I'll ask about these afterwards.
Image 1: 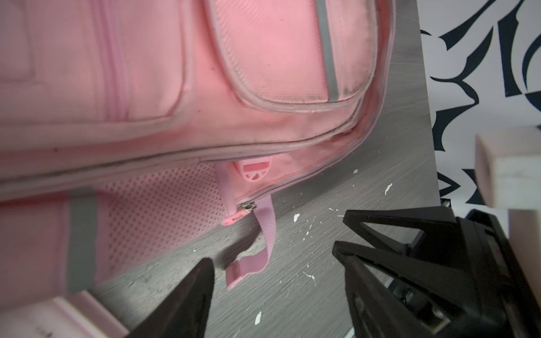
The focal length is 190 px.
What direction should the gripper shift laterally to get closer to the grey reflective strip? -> left
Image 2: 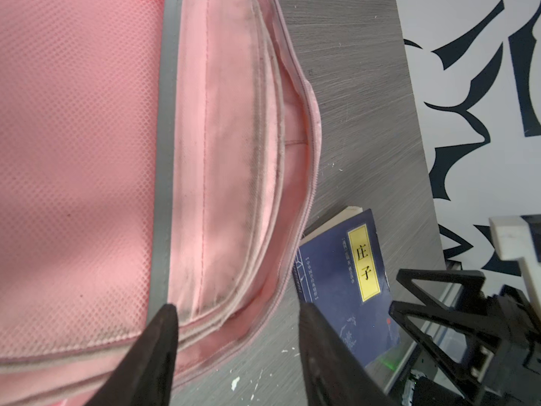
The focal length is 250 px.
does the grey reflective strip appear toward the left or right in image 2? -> left
